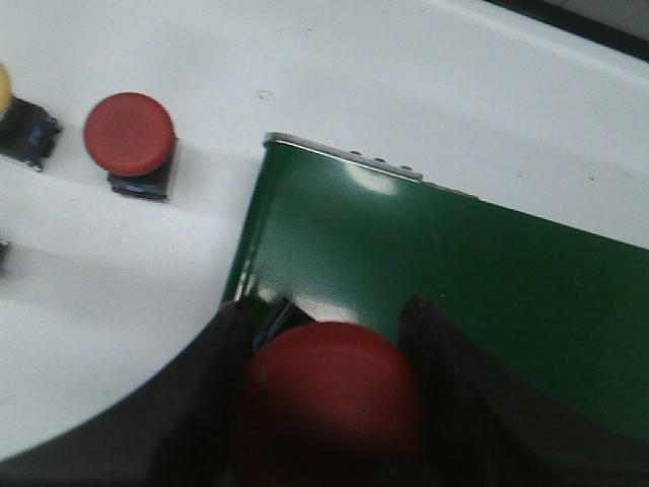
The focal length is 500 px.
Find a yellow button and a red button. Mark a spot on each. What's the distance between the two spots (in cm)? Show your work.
Yellow button: pixel (5, 81), depth ≈ 21.8 cm
Red button: pixel (129, 137), depth ≈ 22.3 cm
Difference across the image ≈ 5.7 cm
Depth difference = 22.3 - 21.8 = 0.5 cm
Total distance = √(difference across the image² + depth difference²) = √(5.7² + 0.5²) = 5.7 cm
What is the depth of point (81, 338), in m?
0.276
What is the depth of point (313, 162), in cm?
24.1
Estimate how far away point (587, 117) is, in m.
0.359
